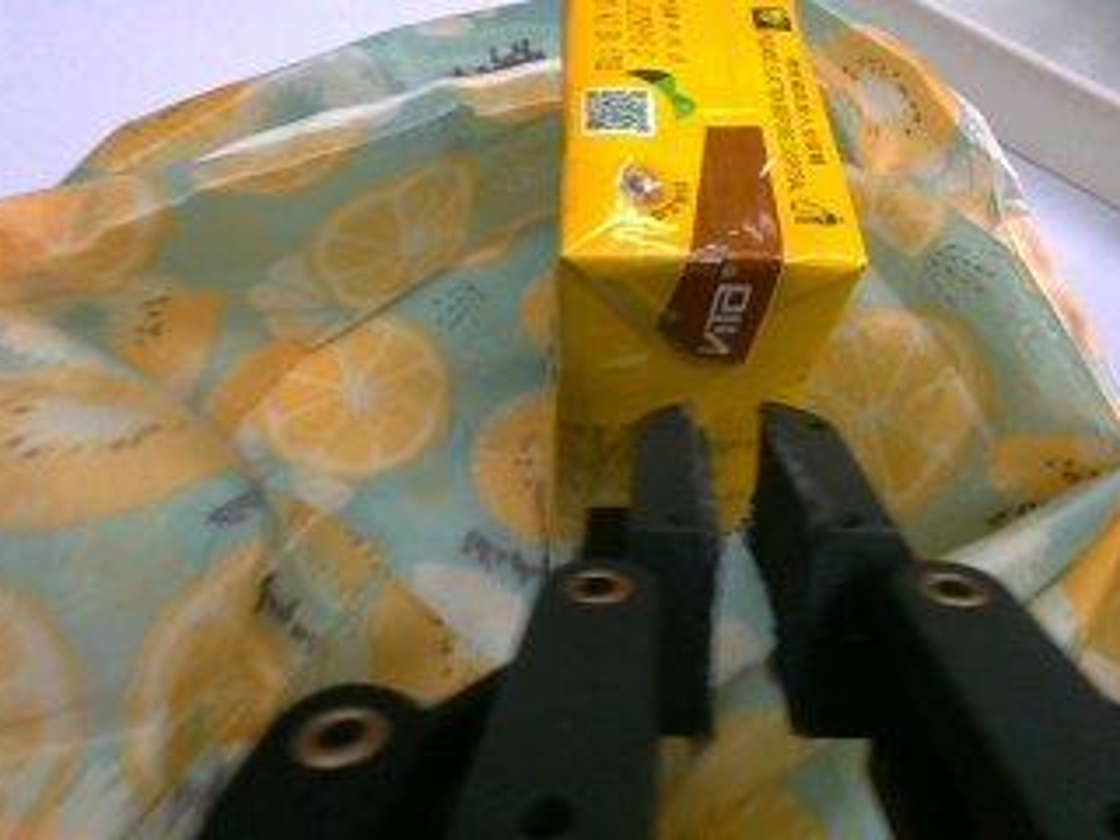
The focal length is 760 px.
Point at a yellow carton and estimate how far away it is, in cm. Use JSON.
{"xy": [708, 243], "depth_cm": 9.6}
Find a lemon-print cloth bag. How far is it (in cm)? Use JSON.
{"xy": [236, 400], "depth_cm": 18.5}
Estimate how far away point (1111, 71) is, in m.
0.329
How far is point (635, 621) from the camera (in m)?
0.067
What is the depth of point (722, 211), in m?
0.099
